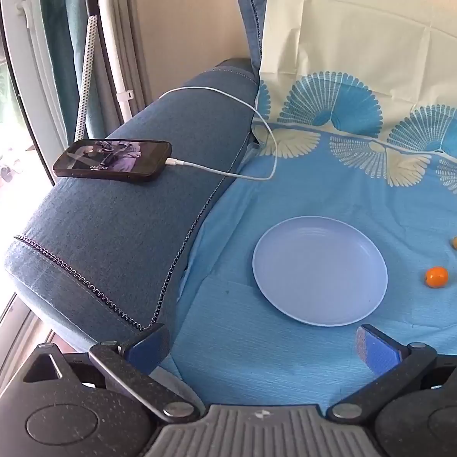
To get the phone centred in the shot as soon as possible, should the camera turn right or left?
left
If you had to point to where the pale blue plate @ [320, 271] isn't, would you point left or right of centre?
left
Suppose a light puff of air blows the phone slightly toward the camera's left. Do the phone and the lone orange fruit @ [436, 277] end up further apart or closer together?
further apart
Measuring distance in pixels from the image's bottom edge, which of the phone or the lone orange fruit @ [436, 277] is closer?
the lone orange fruit
